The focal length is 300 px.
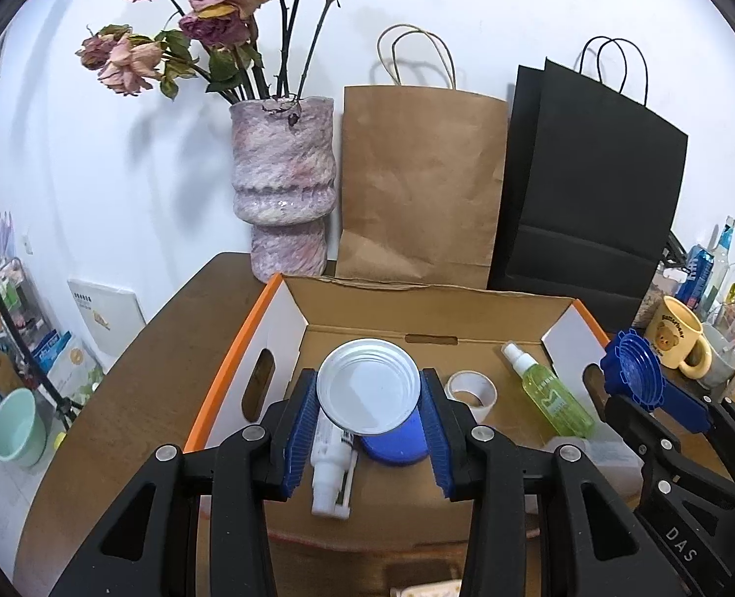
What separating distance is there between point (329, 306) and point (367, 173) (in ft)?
0.561

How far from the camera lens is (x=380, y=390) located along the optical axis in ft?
0.351

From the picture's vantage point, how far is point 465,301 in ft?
0.952

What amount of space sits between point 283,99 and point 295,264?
198 millimetres

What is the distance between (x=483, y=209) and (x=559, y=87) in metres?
0.180

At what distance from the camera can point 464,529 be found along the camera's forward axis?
15.5cm

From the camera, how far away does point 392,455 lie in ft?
0.638

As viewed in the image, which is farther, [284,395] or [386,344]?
[284,395]

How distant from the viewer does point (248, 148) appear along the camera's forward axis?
27.3cm

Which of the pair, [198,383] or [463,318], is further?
[463,318]

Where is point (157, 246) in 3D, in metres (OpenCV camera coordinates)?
(-0.432, -0.107, 0.509)

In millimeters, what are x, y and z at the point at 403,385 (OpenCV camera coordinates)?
(13, 32, 108)

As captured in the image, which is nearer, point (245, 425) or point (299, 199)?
point (245, 425)

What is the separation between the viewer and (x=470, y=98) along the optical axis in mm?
275

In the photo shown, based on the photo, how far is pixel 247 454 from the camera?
64 mm

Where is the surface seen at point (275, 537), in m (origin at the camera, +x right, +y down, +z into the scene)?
(-0.060, 0.156, 0.145)

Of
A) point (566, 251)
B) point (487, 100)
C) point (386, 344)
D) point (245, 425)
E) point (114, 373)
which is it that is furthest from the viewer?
point (566, 251)

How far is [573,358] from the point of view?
0.257 meters

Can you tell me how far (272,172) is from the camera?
0.285 metres

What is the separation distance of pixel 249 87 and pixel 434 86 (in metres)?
0.228

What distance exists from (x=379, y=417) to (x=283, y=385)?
16.4cm

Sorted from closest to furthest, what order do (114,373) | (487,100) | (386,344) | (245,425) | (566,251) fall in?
(386,344), (245,425), (114,373), (487,100), (566,251)

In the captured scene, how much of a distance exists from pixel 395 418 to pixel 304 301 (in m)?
0.216
